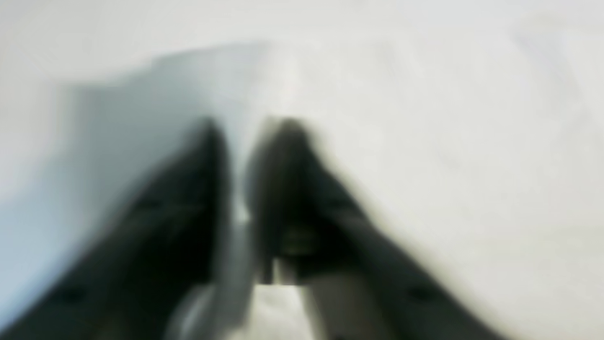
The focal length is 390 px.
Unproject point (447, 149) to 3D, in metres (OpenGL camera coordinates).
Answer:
(0.056, 0.008, -0.162)

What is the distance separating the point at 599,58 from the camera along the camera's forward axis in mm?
182

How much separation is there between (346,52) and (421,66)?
3.1 cm

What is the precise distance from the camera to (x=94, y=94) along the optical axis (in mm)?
119

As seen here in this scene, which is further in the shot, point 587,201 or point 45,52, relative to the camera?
point 587,201

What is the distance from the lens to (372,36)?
153 mm

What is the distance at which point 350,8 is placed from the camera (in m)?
0.15

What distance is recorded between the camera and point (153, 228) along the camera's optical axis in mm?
75

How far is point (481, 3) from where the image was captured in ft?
0.54

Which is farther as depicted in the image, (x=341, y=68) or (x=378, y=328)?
(x=341, y=68)

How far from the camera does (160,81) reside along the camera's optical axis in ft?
0.41

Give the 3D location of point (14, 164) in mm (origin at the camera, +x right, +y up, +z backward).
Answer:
(-89, 2, -110)

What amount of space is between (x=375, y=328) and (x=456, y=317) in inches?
0.48

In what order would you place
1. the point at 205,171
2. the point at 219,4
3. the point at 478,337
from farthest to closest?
the point at 219,4 > the point at 205,171 > the point at 478,337

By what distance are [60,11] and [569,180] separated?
204 millimetres

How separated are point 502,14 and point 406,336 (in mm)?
152

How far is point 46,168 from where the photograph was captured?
114 millimetres

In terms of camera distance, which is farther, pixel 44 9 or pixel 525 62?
pixel 525 62

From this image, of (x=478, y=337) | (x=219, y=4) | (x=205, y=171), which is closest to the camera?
(x=478, y=337)

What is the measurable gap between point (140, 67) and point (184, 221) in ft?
0.23

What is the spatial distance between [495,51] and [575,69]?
1.53 inches

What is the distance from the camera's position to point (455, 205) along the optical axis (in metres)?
0.16

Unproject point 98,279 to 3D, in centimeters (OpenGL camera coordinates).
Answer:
(-3.4, -1.8, -6.2)
